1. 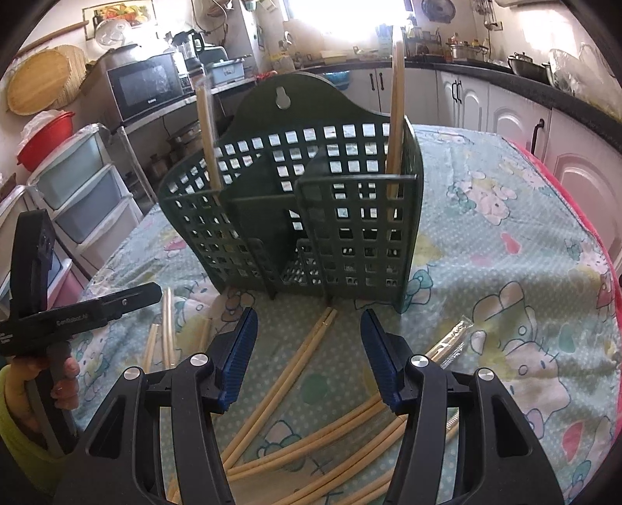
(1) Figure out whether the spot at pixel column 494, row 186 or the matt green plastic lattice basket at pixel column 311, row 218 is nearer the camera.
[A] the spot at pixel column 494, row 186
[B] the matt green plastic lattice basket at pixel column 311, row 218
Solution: B
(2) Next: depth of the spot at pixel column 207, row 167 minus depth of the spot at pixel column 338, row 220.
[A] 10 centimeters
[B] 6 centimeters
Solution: B
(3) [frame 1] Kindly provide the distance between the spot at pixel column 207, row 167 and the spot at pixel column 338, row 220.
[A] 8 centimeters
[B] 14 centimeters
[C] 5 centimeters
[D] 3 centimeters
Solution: B
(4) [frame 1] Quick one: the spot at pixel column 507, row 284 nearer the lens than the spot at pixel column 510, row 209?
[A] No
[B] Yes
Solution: B
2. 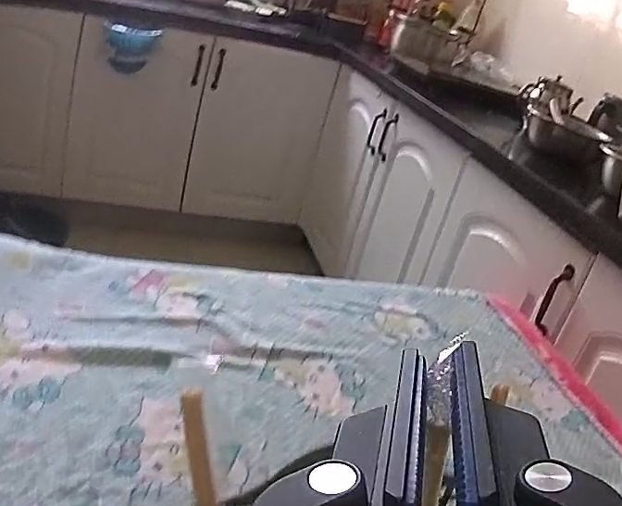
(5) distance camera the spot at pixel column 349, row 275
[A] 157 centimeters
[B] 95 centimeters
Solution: A
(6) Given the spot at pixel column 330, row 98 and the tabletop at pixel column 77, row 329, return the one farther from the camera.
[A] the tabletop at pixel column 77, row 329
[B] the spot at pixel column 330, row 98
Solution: B
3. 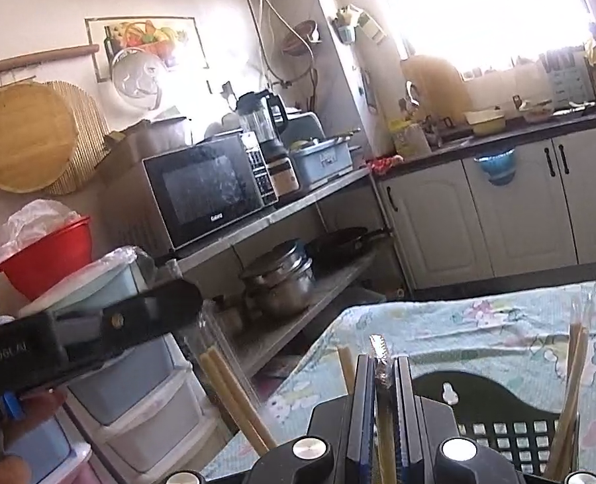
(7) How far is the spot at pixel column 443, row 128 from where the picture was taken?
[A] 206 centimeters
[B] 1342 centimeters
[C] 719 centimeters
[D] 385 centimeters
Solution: A
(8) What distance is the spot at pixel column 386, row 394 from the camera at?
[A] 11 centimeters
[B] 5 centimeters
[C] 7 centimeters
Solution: A
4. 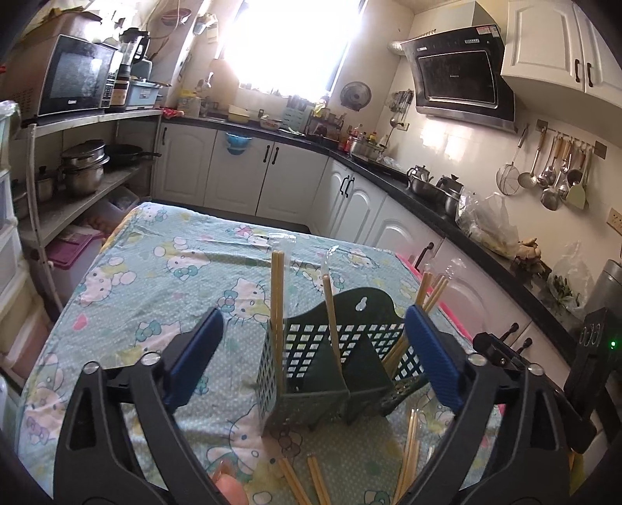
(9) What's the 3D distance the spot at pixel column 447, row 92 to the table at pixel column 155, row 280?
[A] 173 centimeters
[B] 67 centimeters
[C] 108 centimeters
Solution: A
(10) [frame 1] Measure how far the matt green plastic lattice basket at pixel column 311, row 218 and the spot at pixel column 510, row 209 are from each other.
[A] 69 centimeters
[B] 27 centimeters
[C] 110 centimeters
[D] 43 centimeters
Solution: B
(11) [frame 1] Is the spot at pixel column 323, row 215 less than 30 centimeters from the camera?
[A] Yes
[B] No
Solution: A
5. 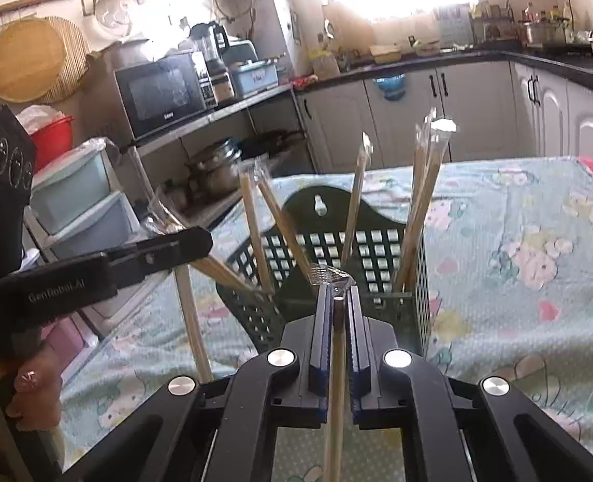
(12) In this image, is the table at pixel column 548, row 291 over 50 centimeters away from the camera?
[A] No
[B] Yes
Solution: A
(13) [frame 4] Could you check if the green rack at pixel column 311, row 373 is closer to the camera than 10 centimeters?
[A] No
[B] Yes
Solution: A
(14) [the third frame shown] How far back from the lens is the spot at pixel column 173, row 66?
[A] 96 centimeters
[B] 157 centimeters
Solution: B
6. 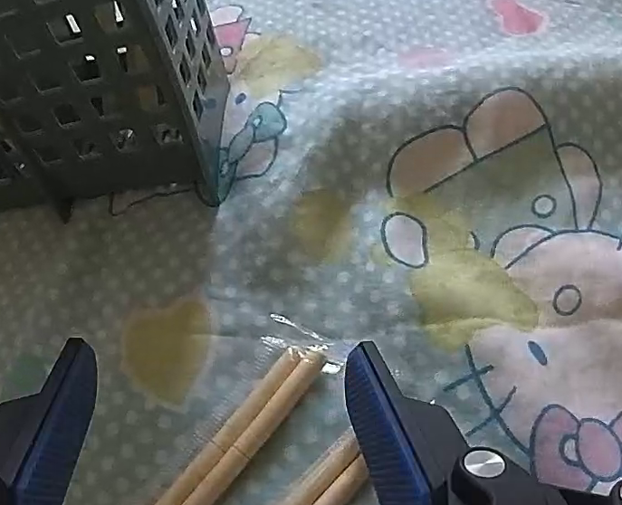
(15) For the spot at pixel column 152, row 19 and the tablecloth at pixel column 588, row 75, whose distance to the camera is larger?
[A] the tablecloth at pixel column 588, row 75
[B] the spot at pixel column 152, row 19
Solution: A
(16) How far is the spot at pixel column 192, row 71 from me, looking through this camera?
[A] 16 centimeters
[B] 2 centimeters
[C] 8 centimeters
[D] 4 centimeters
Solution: A
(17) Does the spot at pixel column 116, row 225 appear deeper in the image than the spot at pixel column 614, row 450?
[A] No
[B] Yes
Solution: B
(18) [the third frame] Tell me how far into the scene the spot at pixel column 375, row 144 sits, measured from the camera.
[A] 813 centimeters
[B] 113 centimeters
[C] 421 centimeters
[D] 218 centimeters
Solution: D
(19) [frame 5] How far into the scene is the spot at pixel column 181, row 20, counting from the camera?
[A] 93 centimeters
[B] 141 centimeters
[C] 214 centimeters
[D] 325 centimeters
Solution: B
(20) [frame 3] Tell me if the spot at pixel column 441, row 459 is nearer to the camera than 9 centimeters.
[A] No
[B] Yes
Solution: B
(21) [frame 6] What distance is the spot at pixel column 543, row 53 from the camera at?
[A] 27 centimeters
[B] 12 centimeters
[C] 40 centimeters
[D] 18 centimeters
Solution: D
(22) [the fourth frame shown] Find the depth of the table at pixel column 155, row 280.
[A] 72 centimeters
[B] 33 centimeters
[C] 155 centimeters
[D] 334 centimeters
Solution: B
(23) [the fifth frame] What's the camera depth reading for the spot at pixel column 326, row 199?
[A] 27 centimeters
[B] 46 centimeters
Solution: A
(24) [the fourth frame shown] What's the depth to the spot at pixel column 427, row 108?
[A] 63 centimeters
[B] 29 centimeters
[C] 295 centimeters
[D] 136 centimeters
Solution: D
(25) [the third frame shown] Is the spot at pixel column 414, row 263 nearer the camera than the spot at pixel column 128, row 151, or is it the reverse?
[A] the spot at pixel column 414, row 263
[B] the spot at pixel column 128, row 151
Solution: B
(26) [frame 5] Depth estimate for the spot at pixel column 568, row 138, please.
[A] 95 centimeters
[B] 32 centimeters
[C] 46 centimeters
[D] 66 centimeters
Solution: D
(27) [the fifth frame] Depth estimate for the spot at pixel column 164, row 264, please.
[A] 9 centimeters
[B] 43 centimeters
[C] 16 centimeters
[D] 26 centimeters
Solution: C
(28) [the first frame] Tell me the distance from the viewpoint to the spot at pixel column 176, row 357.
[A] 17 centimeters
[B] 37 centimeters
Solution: A
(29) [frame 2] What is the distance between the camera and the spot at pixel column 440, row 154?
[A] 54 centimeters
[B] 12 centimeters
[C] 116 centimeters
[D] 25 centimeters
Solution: C
